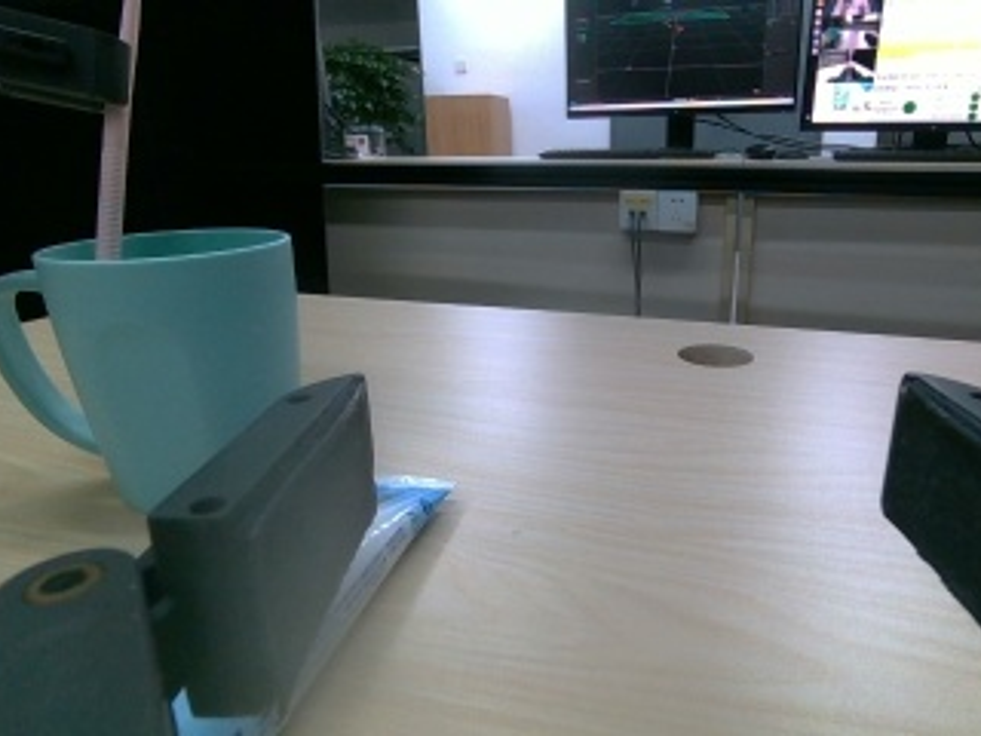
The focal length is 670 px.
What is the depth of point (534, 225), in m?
1.543
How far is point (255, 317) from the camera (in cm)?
24.5
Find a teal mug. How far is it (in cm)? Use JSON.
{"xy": [173, 317], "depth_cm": 22.7}
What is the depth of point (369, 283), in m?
1.712
